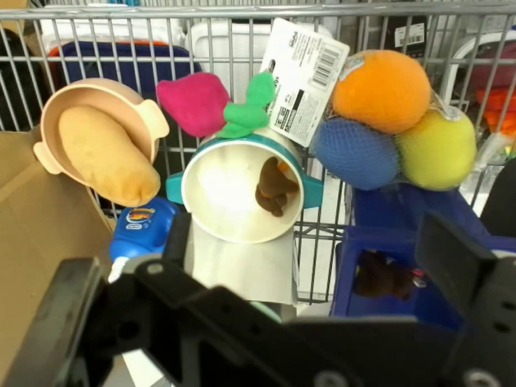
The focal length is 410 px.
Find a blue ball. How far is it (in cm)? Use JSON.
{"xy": [356, 153], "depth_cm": 36.9}
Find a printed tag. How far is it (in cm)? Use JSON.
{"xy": [306, 82], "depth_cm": 38.2}
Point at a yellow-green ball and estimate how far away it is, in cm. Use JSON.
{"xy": [439, 150], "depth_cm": 36.7}
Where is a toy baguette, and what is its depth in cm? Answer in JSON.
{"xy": [104, 153], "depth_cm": 39.9}
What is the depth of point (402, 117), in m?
0.349
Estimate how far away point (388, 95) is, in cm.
34.3
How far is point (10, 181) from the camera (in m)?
0.415
